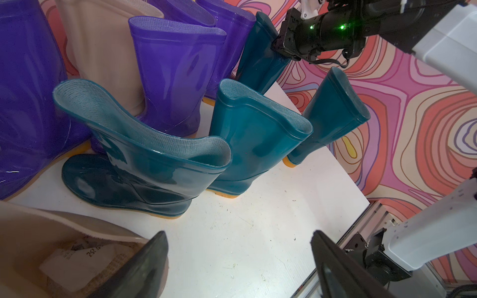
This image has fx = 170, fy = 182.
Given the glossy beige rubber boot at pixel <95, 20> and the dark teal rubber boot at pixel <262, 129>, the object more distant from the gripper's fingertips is the glossy beige rubber boot.
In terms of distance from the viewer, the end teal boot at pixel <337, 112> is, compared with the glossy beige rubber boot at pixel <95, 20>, farther.
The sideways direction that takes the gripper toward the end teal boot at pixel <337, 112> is right.
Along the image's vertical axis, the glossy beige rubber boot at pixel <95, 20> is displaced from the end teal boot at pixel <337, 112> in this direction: up.
